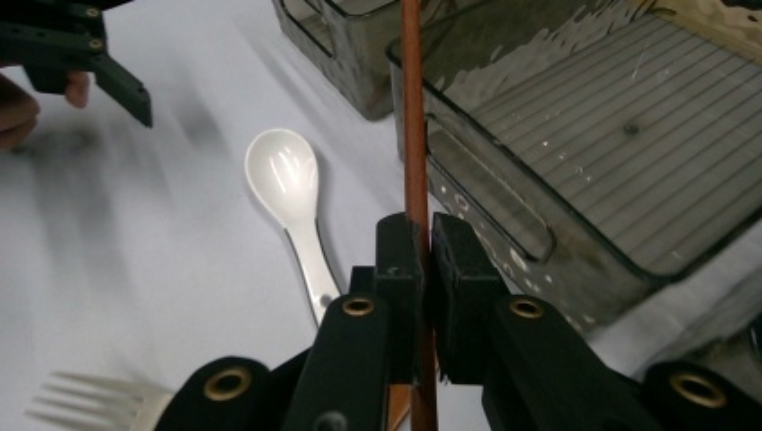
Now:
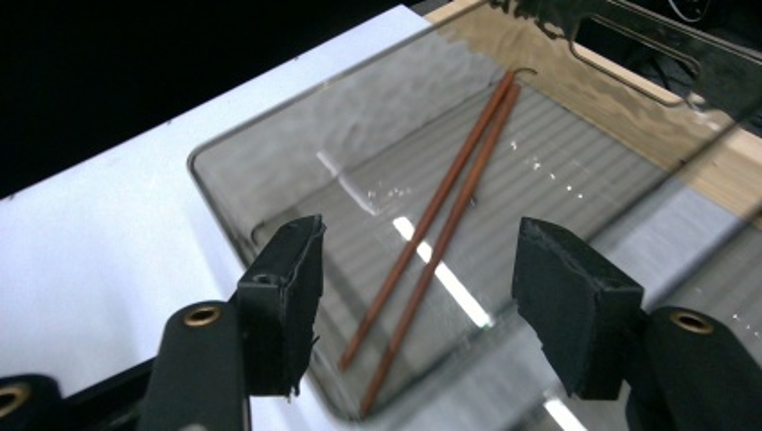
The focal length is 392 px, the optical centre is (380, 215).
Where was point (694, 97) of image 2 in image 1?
out of view
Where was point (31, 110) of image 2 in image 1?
out of view
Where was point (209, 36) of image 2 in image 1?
out of view
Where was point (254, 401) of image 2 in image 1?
[286, 111]
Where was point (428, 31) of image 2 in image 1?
out of view
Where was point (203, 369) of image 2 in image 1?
on the gripper
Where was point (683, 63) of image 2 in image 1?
out of view
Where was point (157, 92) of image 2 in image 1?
out of view
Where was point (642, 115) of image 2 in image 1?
out of view
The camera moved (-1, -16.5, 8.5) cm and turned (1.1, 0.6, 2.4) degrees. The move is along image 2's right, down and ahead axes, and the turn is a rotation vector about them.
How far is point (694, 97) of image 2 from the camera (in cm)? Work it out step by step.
Same point in image 1: out of view, so can't triangulate
Estimated depth: about 22.6 cm
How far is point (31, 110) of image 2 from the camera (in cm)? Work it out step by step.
Same point in image 1: out of view, so can't triangulate
Estimated depth: about 33.0 cm
